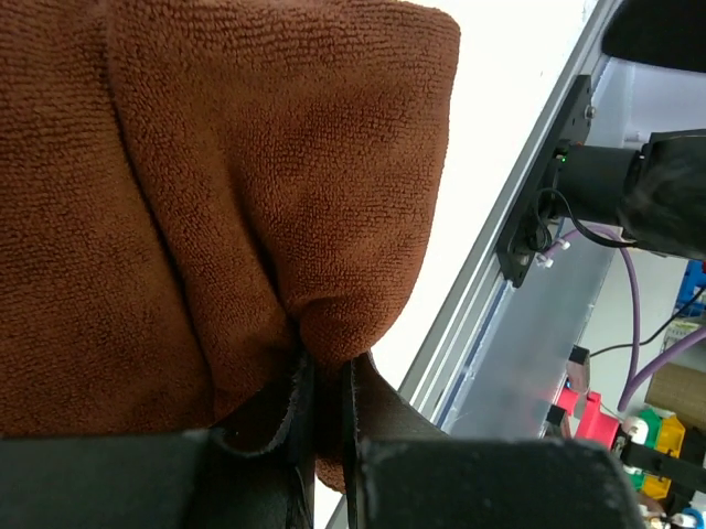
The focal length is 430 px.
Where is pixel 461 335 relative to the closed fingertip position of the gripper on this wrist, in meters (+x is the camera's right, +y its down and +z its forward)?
(0.084, 0.026, 0.174)

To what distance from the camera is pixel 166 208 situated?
0.098 metres

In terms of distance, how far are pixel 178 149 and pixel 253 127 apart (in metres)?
0.017

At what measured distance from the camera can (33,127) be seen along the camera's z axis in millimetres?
79

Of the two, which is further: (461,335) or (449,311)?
(461,335)

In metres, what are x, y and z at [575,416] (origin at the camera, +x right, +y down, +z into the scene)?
(0.434, 0.299, 0.860)

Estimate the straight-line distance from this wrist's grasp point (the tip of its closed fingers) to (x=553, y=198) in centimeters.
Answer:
28.0

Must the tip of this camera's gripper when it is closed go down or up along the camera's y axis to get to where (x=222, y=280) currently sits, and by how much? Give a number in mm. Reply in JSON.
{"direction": "up", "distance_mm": 21}

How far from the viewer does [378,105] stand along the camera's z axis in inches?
3.86

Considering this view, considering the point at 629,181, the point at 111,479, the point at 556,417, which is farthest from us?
the point at 556,417

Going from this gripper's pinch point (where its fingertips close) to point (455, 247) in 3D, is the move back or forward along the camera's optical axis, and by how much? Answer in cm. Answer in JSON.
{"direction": "forward", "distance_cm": 13.1}

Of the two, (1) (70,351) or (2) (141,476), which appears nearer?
(2) (141,476)

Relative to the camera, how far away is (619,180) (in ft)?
1.064

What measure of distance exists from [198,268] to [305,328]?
32mm

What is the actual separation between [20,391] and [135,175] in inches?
2.05

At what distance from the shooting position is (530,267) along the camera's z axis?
417 millimetres

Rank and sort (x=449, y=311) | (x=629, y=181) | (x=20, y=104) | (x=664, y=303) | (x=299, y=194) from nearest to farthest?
(x=20, y=104), (x=299, y=194), (x=449, y=311), (x=629, y=181), (x=664, y=303)

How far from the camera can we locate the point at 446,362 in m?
0.312

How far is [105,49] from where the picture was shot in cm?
8.4

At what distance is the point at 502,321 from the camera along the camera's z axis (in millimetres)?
388

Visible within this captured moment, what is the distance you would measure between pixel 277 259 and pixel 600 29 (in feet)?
1.489

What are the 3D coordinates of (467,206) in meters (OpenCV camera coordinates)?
(0.069, -0.040, 0.279)

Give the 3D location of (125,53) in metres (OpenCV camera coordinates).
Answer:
(-0.046, -0.042, 0.083)

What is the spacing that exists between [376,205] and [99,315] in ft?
0.224

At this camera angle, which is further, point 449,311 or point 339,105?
point 449,311

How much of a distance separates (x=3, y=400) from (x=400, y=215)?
9.7 cm

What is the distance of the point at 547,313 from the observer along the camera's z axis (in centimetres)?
53.2
